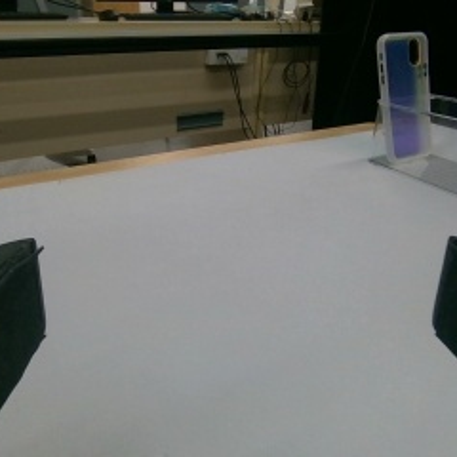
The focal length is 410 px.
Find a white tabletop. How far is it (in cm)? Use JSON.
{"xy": [218, 248], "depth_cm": 32.4}
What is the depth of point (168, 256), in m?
0.312
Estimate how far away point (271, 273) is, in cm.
29.4
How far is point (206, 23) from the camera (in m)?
1.501
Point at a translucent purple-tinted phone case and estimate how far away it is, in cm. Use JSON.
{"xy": [402, 94], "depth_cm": 48.7}
